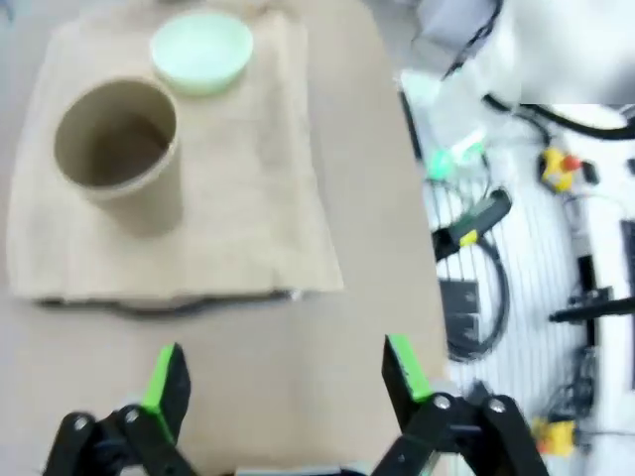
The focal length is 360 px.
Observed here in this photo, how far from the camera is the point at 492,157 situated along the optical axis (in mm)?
627

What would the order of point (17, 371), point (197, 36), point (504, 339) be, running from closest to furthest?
point (17, 371), point (197, 36), point (504, 339)

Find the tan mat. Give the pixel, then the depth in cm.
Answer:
[199,198], 36.0 cm

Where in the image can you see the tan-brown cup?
(120, 144)

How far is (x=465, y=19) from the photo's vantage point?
155.7cm

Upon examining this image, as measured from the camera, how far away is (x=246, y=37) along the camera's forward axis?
1.237 feet

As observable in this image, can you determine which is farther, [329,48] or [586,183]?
[586,183]

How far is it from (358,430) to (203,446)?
16.3cm

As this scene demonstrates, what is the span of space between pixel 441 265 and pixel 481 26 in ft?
5.801

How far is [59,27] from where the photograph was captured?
14.44 inches

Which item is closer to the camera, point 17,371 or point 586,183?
point 17,371

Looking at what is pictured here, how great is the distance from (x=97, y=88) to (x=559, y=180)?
855mm

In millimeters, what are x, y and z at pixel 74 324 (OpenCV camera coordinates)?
(-235, 79, 301)

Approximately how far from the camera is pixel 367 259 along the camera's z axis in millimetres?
396

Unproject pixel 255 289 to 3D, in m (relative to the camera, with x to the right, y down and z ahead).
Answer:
(-0.052, 0.042, 0.342)

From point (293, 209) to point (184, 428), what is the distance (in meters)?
0.251

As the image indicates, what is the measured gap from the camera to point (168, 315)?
0.330m

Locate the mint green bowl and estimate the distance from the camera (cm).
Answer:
(200, 51), 35.9 cm

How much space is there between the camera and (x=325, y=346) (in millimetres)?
362

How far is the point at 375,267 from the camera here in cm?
39.5
